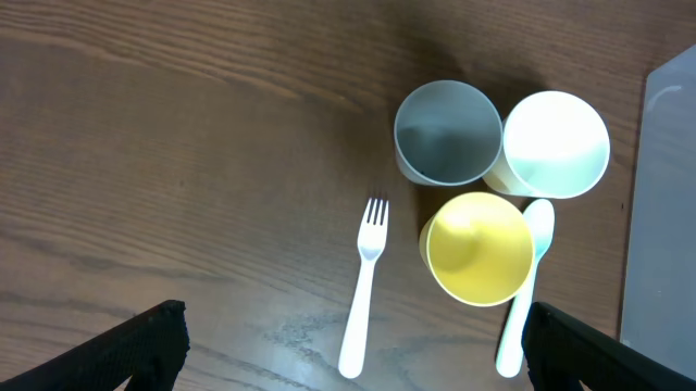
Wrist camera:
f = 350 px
So how far away from us is the point at (199, 76) in this picture? 34.4 cm
What's the distance from my viewpoint to the point at (96, 109)? 34.2 cm
Camera distance of the point at (353, 294)? 32.2 cm
Quick one: depth of the point at (263, 239)? 32.8 cm
